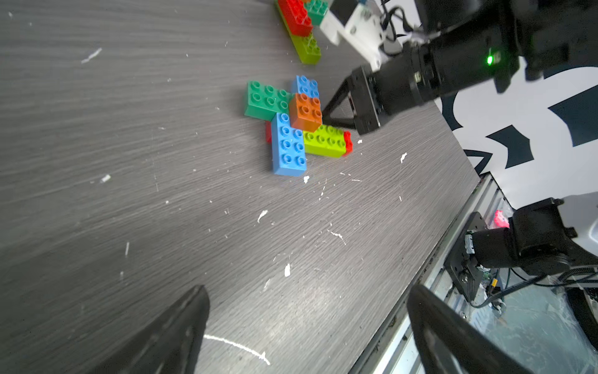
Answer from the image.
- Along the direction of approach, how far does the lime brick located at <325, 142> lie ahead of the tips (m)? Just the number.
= 0.209
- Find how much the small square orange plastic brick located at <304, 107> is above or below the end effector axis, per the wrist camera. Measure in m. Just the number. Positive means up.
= 0.048
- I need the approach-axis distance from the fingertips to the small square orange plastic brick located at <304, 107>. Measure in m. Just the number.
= 0.202
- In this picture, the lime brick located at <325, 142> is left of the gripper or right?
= right
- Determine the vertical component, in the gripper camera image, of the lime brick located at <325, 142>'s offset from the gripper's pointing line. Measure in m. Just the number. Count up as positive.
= 0.004
